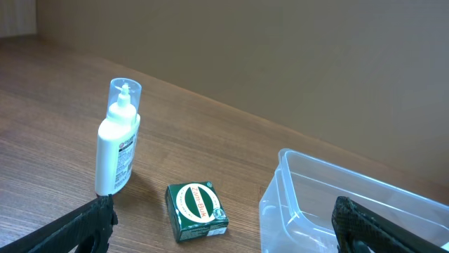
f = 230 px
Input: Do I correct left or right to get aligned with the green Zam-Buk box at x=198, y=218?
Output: left
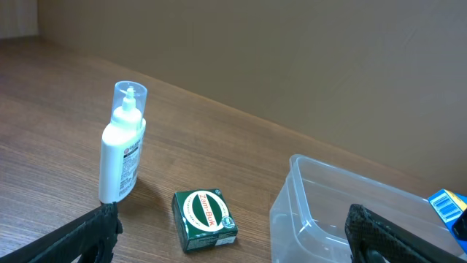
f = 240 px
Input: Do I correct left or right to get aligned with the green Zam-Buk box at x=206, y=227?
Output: left
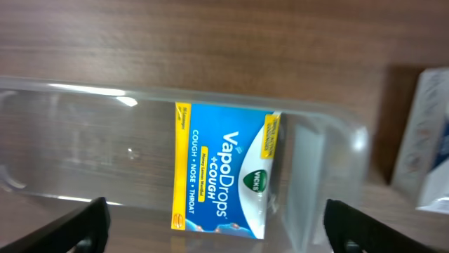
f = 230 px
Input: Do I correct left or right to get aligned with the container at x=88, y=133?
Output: left
